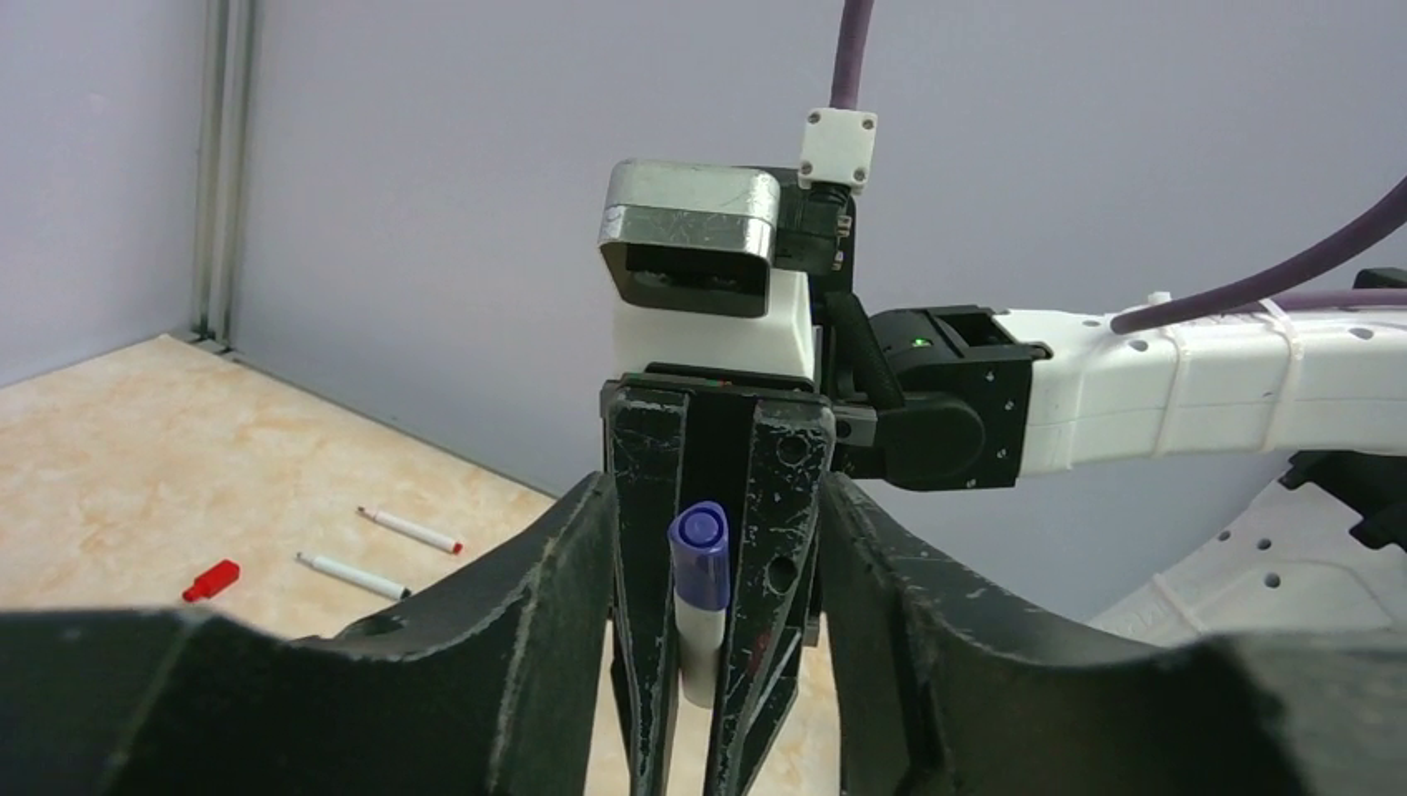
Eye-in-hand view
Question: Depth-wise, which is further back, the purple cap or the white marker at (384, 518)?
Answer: The white marker.

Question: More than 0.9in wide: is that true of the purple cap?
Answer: No.

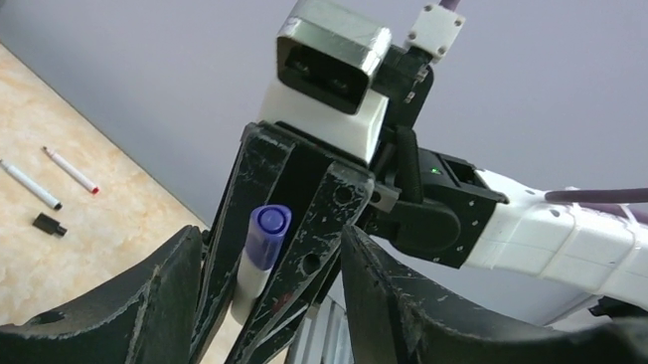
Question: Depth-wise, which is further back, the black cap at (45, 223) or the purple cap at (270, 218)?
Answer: The black cap.

